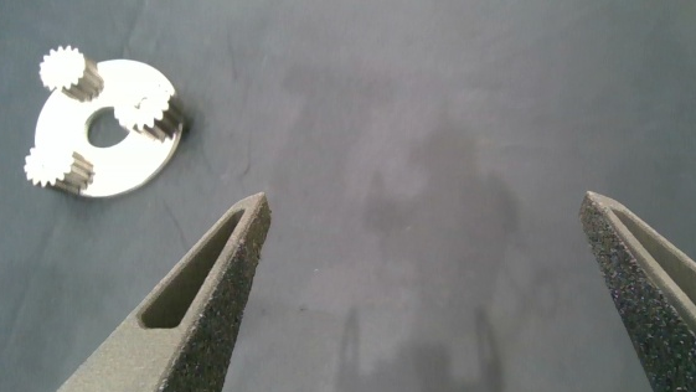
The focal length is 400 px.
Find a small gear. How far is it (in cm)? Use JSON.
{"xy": [68, 70], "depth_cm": 36.6}
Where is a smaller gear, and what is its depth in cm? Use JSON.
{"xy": [149, 115], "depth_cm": 35.0}
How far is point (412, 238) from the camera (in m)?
0.349
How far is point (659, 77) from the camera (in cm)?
37.9
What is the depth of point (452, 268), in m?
0.341
